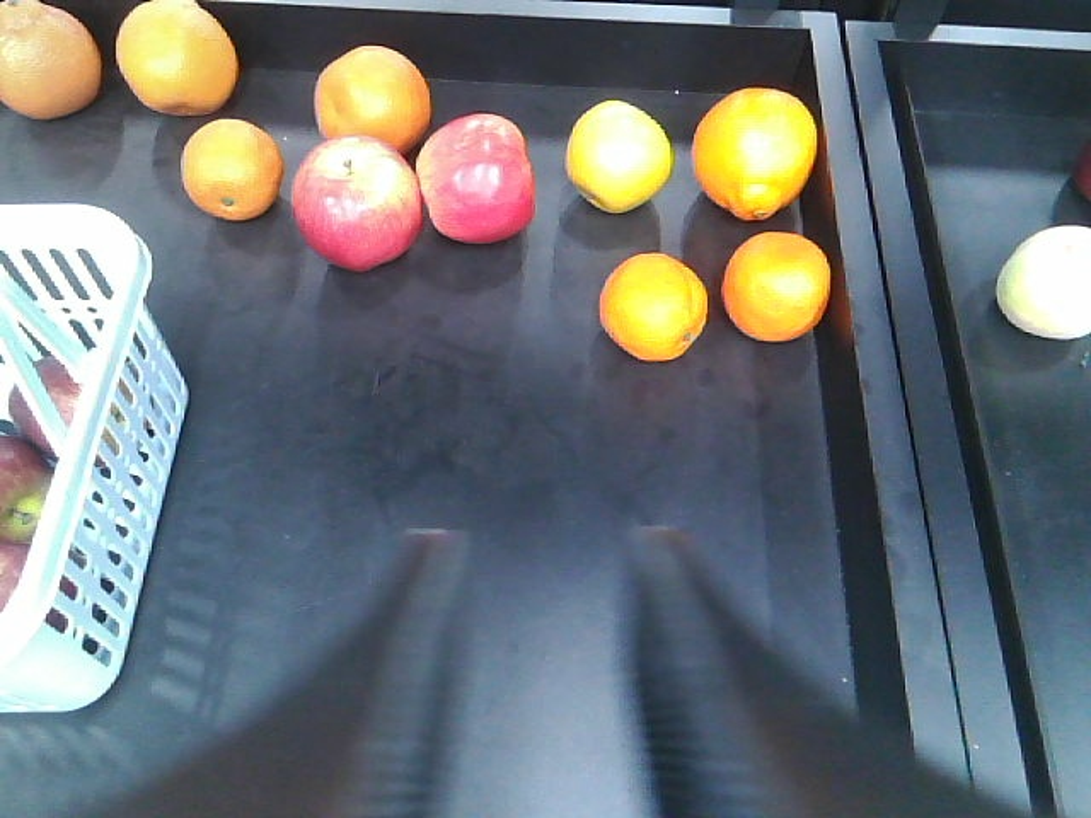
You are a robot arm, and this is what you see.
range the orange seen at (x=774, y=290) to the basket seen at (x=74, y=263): 43.5 centimeters.
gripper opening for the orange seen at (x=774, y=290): 7.0 centimeters.
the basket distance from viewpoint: 50.2 centimeters.
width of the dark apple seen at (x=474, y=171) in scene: 8.2 centimeters.
